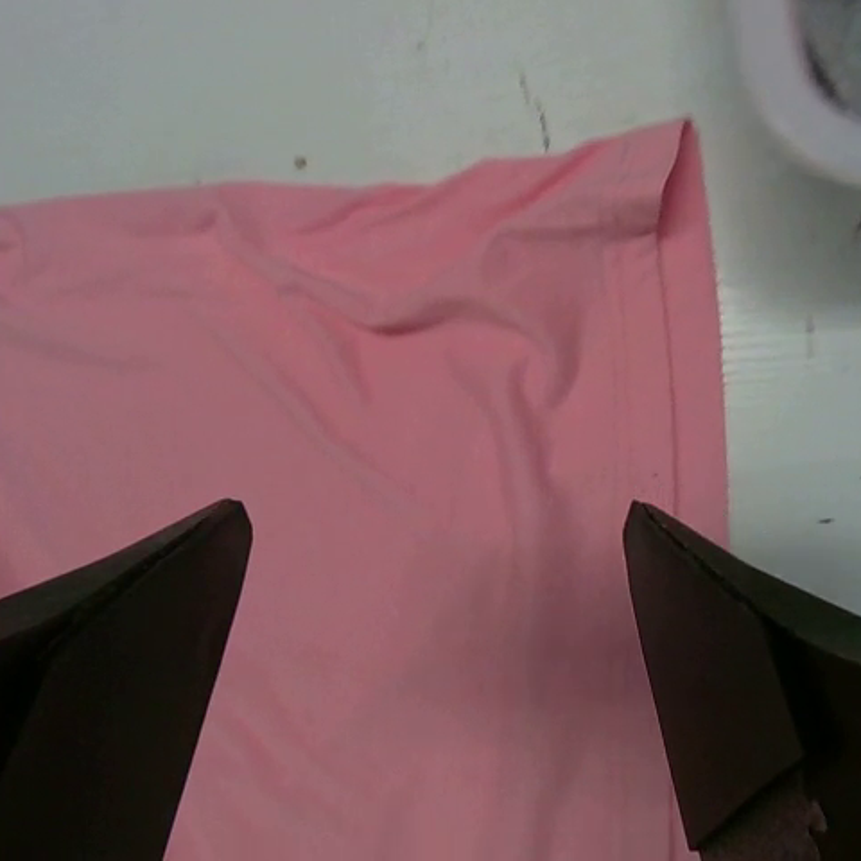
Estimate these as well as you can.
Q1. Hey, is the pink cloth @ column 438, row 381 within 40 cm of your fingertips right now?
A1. yes

